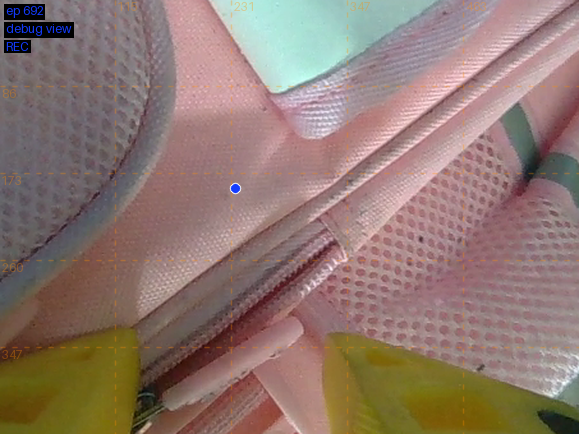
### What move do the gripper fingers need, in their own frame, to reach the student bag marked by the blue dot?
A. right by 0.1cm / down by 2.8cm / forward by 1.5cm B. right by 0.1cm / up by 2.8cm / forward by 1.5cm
B. right by 0.1cm / up by 2.8cm / forward by 1.5cm

